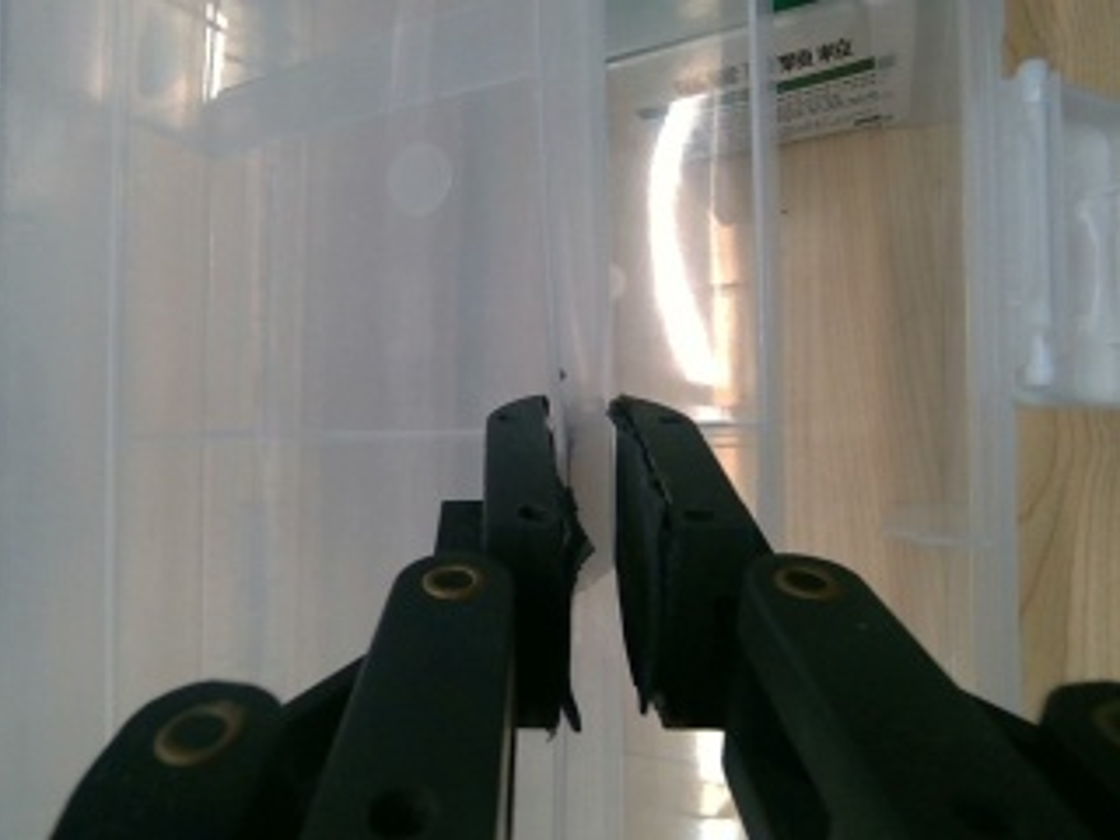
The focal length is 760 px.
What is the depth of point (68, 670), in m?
0.233
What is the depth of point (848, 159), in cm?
24.5
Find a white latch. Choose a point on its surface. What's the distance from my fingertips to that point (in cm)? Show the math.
Where the fingertips would meet: at (569, 468), depth ~ 11.4 cm
White latch: at (1083, 134), depth ~ 16.9 cm
Forward = object depth - fingertip depth = 16.9 - 11.4 = 5.5 cm
Right of the fingertips ~ 12.0 cm
Down from the fingertips ~ -7.1 cm
Straight-line distance = sqrt(forward**2 + right**2 + down**2) = sqrt(5.5**2 + 12.0**2 + (-7.1)**2) = 15.0 cm
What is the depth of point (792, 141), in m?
0.251
